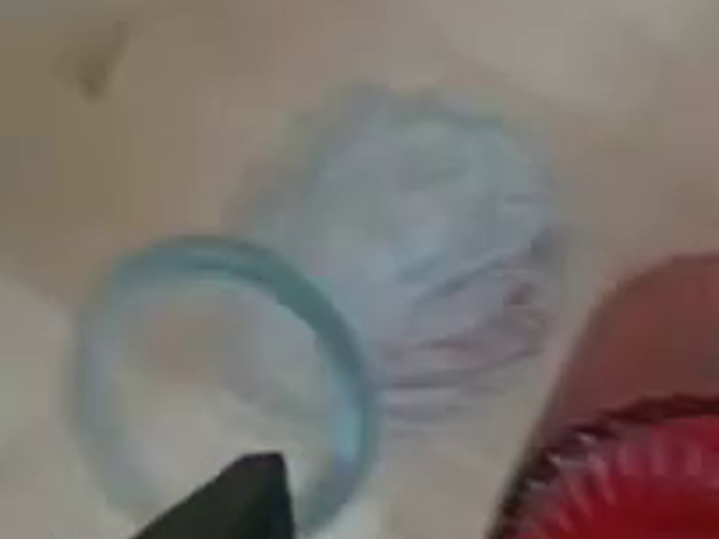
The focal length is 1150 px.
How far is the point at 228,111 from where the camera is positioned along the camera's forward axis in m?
0.245

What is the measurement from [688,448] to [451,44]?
0.375 ft

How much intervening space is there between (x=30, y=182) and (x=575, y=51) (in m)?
0.126

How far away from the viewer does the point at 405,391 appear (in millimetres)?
246

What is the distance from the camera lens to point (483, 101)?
227 mm

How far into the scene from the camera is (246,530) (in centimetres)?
8.6

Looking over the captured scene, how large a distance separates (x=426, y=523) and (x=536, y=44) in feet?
0.345

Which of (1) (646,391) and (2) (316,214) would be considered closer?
(1) (646,391)

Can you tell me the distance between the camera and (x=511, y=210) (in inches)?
9.04

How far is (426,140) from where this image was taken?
0.232 m

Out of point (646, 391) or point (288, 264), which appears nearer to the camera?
point (646, 391)

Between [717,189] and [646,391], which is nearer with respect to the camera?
[646,391]

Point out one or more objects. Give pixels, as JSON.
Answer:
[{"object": "small clear vase", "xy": [334, 292]}]

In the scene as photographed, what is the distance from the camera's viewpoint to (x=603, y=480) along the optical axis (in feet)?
0.446

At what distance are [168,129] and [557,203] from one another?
85 mm

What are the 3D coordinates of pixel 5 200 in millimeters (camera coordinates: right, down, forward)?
(-80, -15, 268)

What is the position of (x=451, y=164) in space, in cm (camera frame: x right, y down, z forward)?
(1.9, -2.1, 23.2)

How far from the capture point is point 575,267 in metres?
0.228
